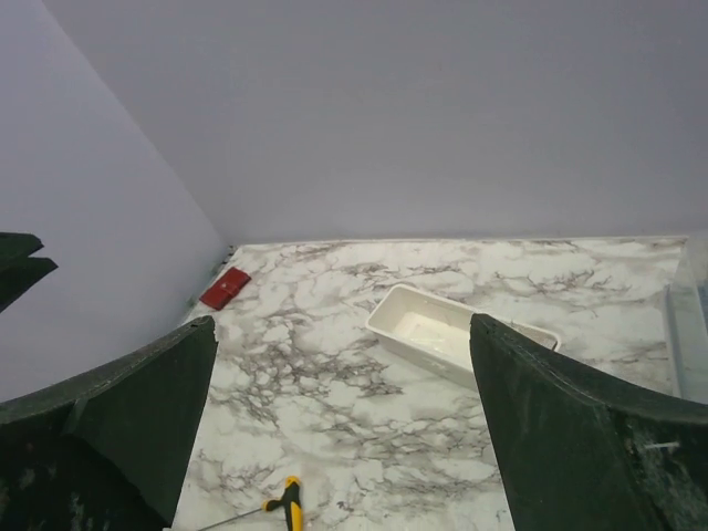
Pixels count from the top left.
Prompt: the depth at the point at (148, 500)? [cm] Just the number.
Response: 10.2

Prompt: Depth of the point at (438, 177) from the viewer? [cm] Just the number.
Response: 75.8

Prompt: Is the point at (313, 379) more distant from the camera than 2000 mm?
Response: no

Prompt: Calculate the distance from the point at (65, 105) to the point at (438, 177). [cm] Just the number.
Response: 70.1

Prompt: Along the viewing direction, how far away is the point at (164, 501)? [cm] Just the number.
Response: 10.9

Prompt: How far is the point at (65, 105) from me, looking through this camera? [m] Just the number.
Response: 0.797

